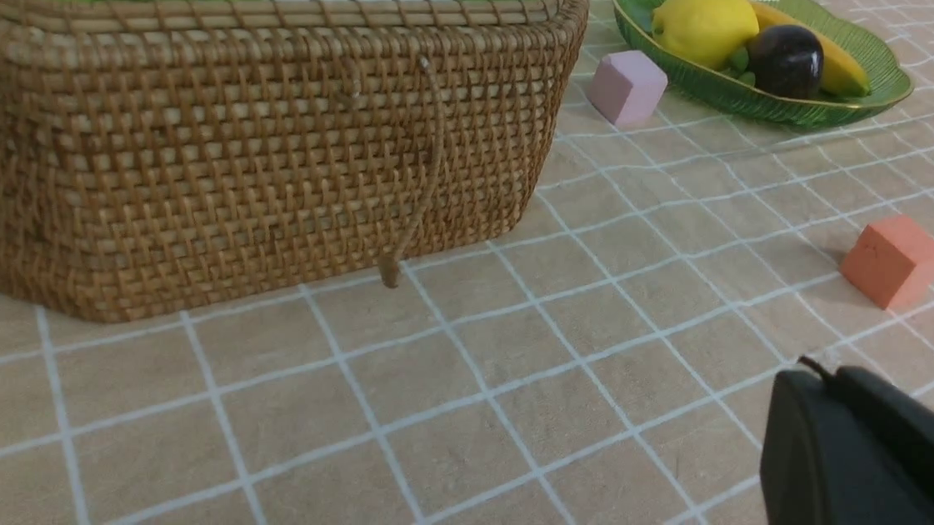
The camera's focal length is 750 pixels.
Reading this photo left to right like a line of text, which comes first, the orange cube at pixel column 892, row 260 or the pink cube at pixel column 627, row 85?
Answer:
the pink cube
Which way does the pink cube at pixel column 627, row 85 travel if it's shoved outward, away from the photo's middle, left or right?
Answer:
right
A hand reaching in from which edge of the photo is more likely to knock the orange cube at pixel column 892, row 260, left or right?
Answer:
right
Moving your eyes downward from the top of the picture, which do you hit first: the orange cube at pixel column 892, row 260 or the pink cube at pixel column 627, row 85?
Answer:
the pink cube
